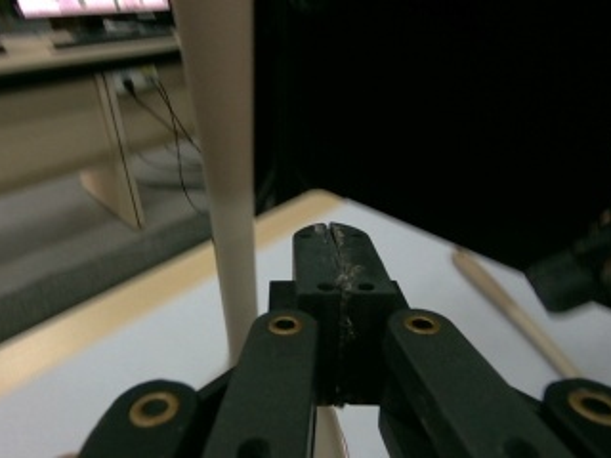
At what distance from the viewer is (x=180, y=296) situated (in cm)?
48.9

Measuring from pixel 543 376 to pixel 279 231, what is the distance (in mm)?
373

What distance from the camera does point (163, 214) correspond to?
192.2 cm

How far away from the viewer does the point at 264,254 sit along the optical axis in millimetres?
562

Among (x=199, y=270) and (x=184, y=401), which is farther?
(x=199, y=270)

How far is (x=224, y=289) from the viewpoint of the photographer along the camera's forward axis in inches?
8.60

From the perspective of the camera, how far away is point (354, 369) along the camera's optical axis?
8.5 cm

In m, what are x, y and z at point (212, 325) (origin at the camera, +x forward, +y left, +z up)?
(0.451, 0.102, -0.106)

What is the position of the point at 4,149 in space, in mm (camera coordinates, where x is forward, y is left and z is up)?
(1324, 989, 261)

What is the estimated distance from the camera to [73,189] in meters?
2.118

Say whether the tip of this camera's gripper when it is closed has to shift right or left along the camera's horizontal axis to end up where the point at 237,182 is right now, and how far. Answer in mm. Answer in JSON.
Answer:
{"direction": "left", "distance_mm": 37}

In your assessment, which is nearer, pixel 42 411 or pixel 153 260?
pixel 42 411

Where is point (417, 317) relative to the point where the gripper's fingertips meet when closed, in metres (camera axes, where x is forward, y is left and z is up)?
(-0.039, -0.014, -0.008)

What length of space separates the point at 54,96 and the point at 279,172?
816 mm

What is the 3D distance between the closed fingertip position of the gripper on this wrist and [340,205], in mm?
570

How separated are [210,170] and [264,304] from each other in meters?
0.315

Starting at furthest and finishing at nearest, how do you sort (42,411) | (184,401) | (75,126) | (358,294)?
(75,126) > (42,411) > (358,294) > (184,401)

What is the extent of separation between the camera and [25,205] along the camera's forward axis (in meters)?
1.985

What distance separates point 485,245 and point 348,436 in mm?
1049

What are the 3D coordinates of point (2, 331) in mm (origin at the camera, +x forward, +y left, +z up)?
(1294, 974, -329)

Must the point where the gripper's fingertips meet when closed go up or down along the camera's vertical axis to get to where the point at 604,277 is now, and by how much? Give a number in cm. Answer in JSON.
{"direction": "down", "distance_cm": 3.0}

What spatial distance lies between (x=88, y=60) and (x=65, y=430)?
3.050 ft

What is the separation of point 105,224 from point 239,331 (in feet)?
6.002

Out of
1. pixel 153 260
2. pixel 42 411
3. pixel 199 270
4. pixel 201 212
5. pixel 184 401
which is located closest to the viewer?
pixel 184 401

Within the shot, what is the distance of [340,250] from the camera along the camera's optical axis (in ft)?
0.346

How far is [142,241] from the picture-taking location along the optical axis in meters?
1.732

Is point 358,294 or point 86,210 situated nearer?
point 358,294
